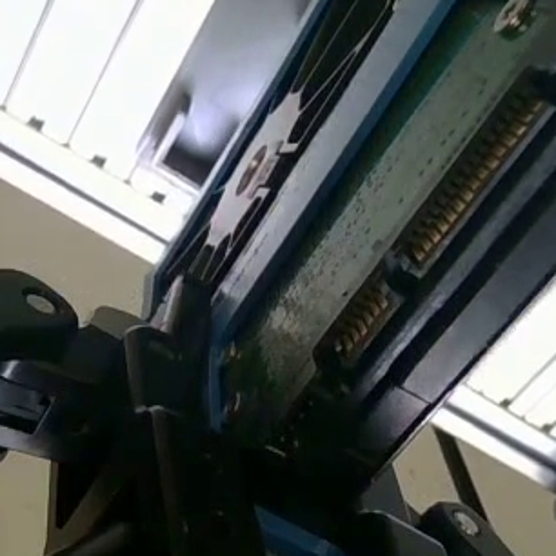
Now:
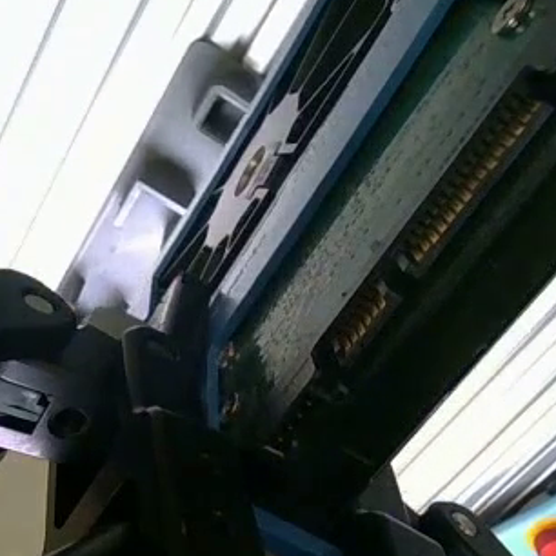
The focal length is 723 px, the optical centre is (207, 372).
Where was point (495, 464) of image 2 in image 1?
out of view
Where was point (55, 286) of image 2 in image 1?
[148, 108]
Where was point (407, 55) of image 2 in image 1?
on the gripper
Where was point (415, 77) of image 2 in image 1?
on the gripper
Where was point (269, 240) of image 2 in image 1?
moved
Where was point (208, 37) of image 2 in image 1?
out of view
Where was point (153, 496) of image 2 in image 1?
on the gripper
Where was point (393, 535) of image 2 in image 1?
on the gripper
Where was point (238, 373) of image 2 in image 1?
moved
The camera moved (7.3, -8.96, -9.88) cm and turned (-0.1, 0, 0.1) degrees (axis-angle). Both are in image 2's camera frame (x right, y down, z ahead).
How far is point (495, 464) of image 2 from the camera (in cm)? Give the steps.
Same point in image 1: out of view, so can't triangulate
Depth ≈ 57.2 cm
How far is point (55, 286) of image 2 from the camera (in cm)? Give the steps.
Same point in image 1: (148, 108)
Lens distortion: small
Without the rotation = (148, 108) rotated by (0.1, 0, -0.1) degrees = (148, 107)
Parallax in y = 107 - 286 = -179 px
Pixels from centre = 107 - 372 = -265 px
Depth = (focal length × move down - pixels from centre × move ahead) / parallax = (723 × (-8.96) - (-265) × (-9.88)) / (-179) = (-6478.08 - 2618.2) / (-179) = -9096.28 / (-179) = 50.8 cm
